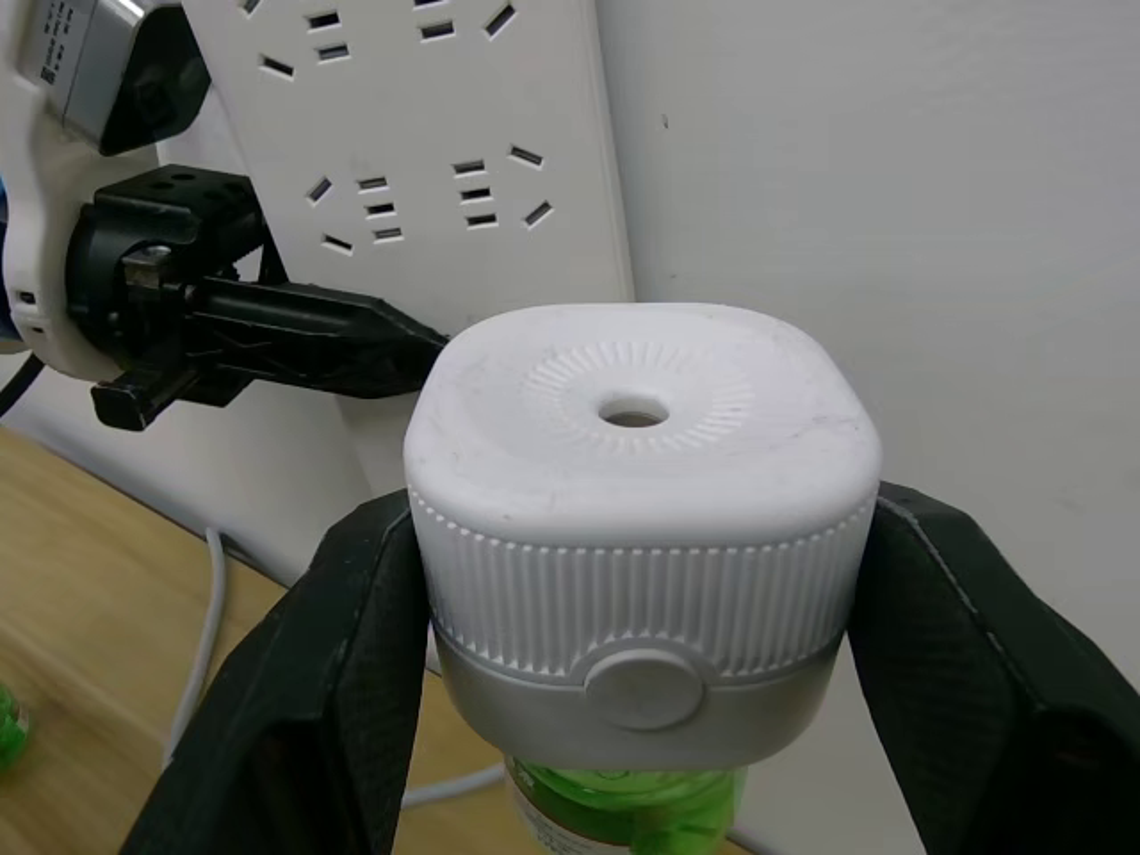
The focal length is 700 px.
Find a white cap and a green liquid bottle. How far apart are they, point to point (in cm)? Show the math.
White cap: pixel (643, 481), depth ≈ 7.2 cm
Green liquid bottle: pixel (579, 811), depth ≈ 10.4 cm
Offset across the image ≈ 5.3 cm
Depth offset = 10.4 − 7.2 = 3.2 cm
Straight-line distance = √(offset across the image² + depth offset²) = √(5.3² + 3.2²) = 6.2 cm
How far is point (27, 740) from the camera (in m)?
0.32
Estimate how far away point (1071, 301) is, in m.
0.15
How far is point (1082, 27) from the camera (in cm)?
12.6
